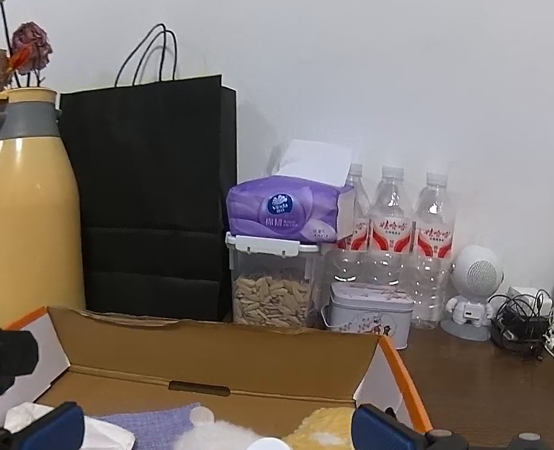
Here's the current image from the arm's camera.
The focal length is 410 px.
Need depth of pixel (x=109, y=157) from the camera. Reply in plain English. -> The camera sees pixel (x=109, y=157) at a depth of 53.1 cm.
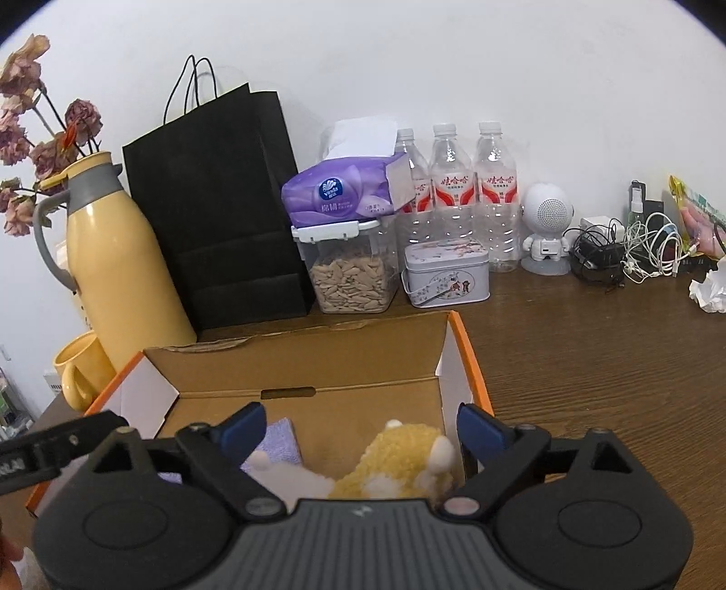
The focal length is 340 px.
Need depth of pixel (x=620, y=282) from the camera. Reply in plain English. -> The camera sees pixel (x=620, y=282) at a depth of 39.2 cm.
